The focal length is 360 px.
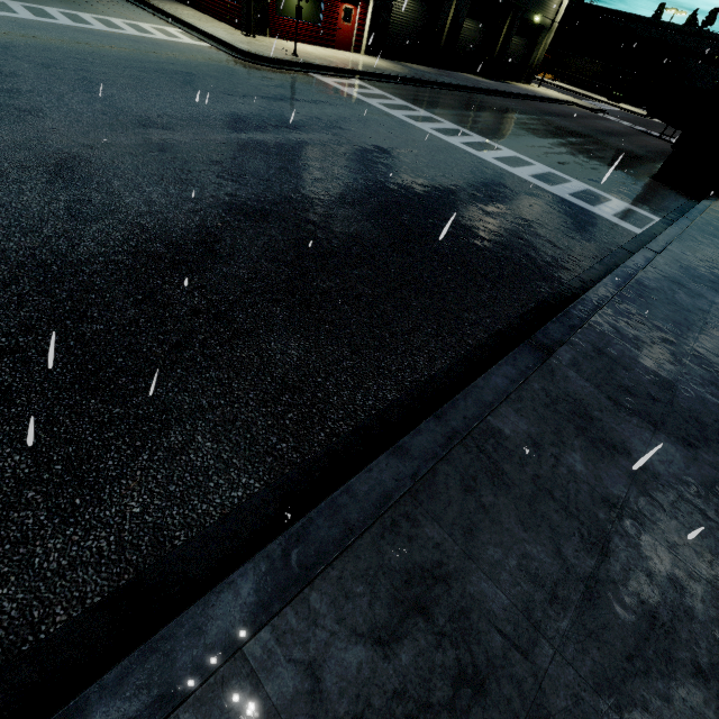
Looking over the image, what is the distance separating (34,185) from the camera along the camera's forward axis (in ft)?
16.1

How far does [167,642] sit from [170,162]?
23.4ft

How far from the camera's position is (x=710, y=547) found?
9.66 ft

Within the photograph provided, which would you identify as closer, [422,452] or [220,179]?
[422,452]

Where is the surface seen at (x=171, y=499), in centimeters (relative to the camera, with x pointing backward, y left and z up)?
(-255, 134, -99)

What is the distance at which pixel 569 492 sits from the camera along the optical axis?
301 cm

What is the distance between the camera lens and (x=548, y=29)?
113 ft

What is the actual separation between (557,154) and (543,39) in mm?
31184

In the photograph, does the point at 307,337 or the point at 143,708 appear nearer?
the point at 143,708

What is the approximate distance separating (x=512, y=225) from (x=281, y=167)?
202 inches

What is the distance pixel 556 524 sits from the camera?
279 centimetres

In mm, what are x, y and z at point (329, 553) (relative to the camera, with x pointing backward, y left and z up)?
(-2266, 188, -1221)

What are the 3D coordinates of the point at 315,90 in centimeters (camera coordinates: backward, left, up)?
(-1336, 165, 1000)

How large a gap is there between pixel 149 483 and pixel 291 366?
1579mm

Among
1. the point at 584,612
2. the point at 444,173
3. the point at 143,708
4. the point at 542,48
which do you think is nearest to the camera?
the point at 143,708

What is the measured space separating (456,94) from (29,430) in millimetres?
26258

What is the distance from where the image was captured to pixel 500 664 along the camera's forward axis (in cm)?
208

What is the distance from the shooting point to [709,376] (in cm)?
480

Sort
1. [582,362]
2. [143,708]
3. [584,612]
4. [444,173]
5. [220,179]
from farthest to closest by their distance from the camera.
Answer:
[444,173]
[220,179]
[582,362]
[584,612]
[143,708]

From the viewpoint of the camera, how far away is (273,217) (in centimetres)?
579

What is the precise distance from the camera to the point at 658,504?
3.13 m

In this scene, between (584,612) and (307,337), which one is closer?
(584,612)

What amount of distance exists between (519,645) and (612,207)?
506 inches
